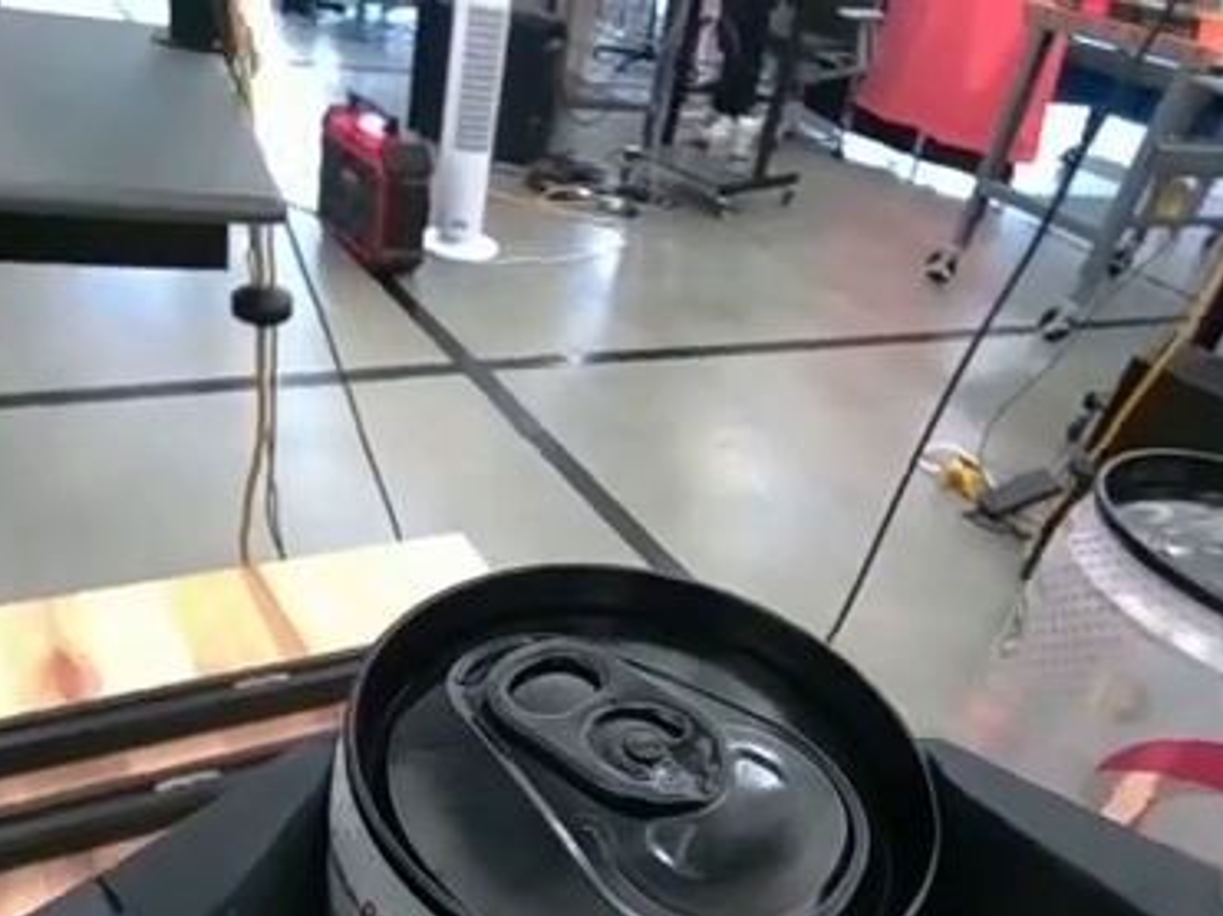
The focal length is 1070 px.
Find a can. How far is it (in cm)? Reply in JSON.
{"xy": [631, 805], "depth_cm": 9.6}
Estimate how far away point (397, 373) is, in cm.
279.4
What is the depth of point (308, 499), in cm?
225.4
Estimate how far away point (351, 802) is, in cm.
9.1
